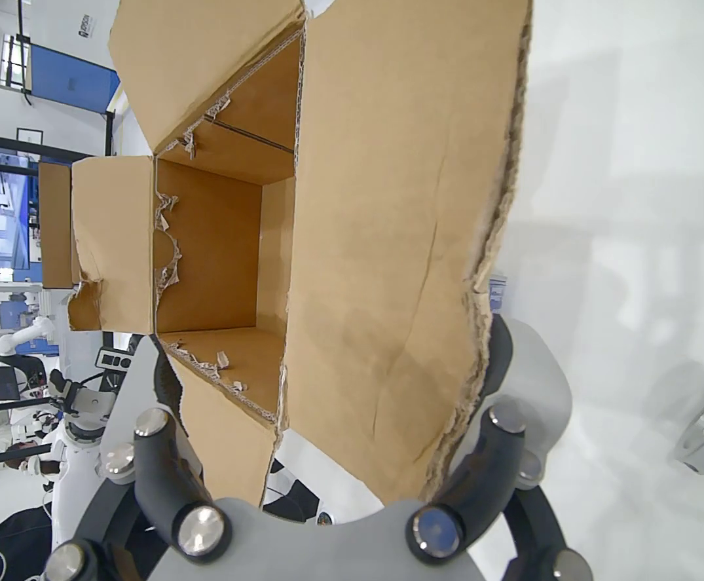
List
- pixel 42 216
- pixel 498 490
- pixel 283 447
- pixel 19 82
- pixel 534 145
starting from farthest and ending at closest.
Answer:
pixel 19 82
pixel 42 216
pixel 283 447
pixel 534 145
pixel 498 490

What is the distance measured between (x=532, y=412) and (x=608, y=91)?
0.24m

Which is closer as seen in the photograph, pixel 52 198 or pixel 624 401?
pixel 624 401

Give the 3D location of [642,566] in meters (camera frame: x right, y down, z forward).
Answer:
(0.193, 0.183, 0.192)

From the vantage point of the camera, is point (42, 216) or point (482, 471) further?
point (42, 216)

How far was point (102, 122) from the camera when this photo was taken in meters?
2.63

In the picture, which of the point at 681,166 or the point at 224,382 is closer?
the point at 681,166

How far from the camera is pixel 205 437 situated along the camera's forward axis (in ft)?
0.81

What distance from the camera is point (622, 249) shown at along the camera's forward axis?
8.02 inches

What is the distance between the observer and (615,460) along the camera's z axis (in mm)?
206

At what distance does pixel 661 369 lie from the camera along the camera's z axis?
0.625 feet

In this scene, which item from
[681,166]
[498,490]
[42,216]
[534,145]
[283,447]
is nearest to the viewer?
[498,490]

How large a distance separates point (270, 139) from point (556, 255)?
27.9 cm

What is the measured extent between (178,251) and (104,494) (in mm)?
389

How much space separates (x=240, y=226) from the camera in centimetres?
46.3

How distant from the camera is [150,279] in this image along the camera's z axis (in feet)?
1.27

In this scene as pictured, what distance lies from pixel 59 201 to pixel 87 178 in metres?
0.47

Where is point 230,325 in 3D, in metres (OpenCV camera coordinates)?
(-0.184, 0.055, 0.472)

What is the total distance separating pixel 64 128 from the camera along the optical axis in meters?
2.45

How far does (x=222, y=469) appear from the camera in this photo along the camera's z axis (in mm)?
232

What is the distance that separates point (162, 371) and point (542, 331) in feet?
0.81

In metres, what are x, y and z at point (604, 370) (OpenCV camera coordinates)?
(0.169, 0.054, 0.212)

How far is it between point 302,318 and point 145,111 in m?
0.32
